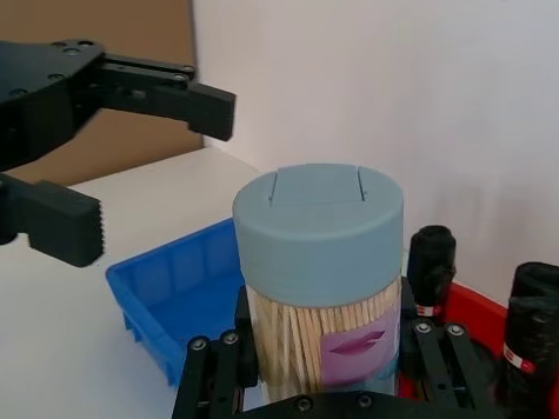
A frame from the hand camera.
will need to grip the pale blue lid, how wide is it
4.2 centimetres.

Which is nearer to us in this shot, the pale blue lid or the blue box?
The pale blue lid.

